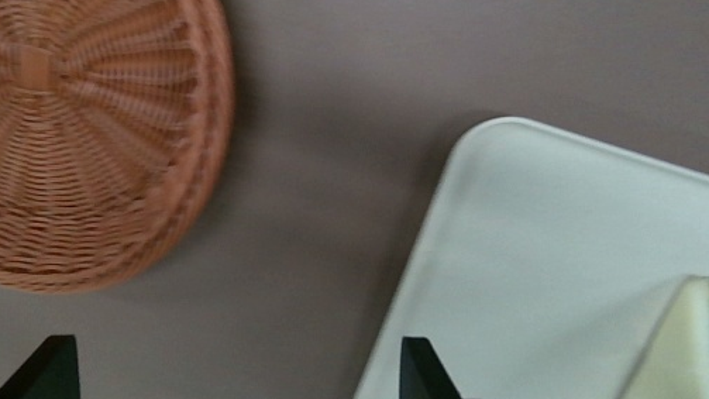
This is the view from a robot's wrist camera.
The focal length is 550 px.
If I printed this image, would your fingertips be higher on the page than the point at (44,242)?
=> No.
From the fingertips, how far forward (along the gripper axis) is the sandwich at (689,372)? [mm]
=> About 136 mm.
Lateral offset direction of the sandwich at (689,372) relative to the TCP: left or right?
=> I'd say right.
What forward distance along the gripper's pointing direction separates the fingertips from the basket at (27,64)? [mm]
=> Approximately 229 mm.
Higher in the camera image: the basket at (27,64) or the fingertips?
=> The basket at (27,64) is higher in the camera image.
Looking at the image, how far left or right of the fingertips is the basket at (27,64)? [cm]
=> About 16 cm left.
